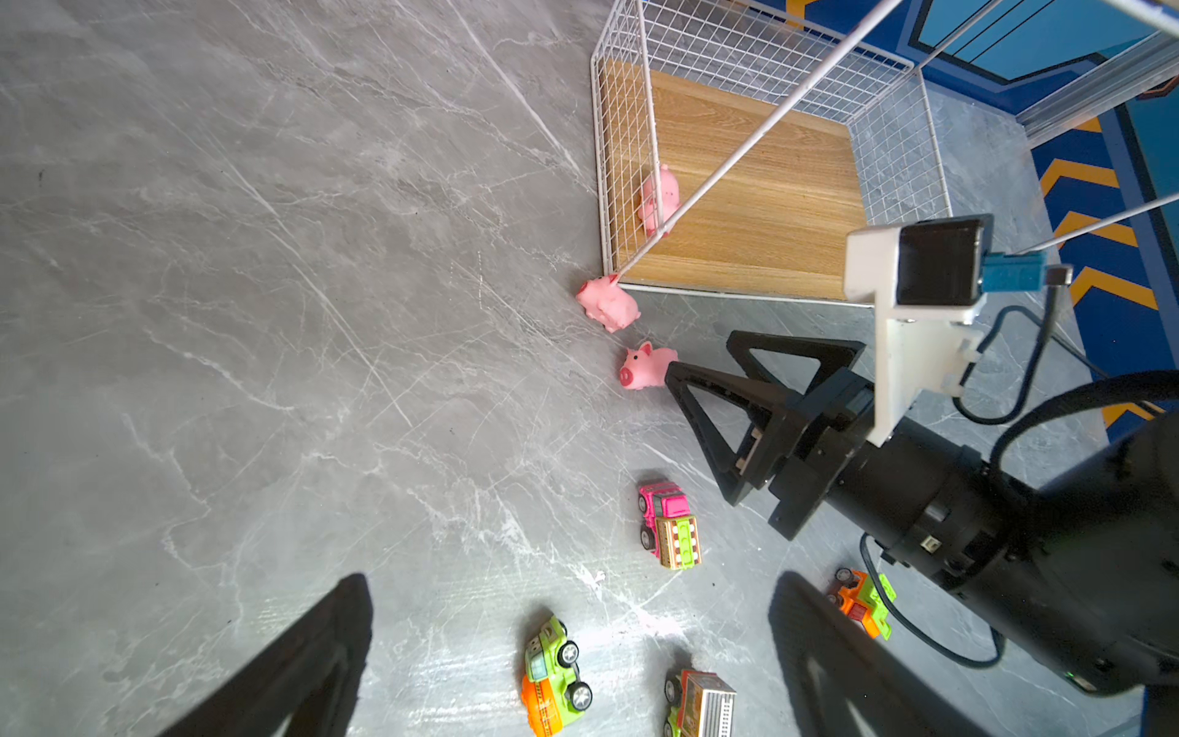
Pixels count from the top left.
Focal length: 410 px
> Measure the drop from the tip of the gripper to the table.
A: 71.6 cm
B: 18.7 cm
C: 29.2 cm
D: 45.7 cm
B
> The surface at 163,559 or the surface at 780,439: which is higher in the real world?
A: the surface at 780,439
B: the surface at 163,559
A
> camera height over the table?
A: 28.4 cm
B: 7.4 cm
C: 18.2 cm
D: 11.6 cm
A
